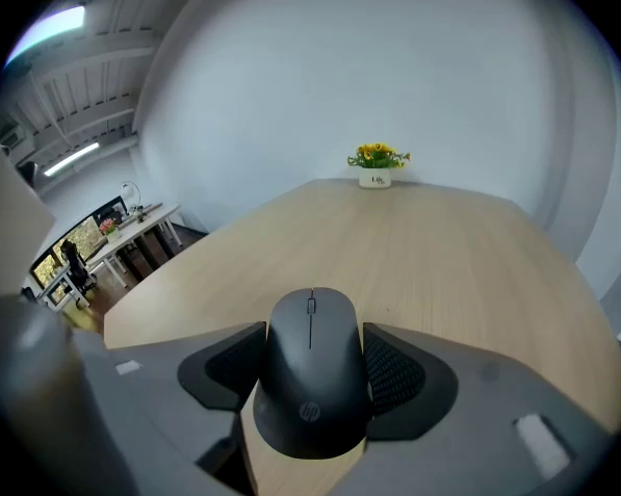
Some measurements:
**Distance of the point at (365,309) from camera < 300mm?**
yep

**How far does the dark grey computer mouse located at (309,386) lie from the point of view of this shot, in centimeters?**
6.6

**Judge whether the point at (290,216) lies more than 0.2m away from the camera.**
yep

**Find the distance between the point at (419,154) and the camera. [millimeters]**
519

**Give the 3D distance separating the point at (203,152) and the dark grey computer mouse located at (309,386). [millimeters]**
1746

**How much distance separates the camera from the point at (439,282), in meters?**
0.164

